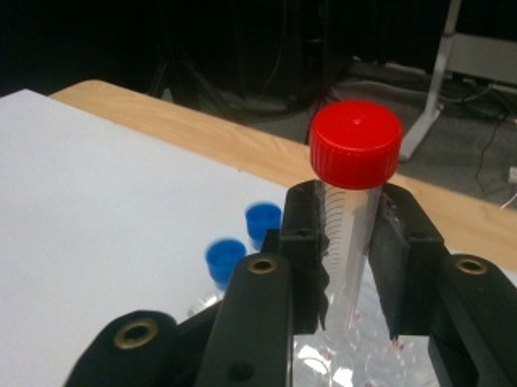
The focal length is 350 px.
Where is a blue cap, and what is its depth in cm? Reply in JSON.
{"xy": [225, 253], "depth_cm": 14.2}
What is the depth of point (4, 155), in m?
0.392
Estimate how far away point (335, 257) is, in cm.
8.8
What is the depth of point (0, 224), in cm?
31.3
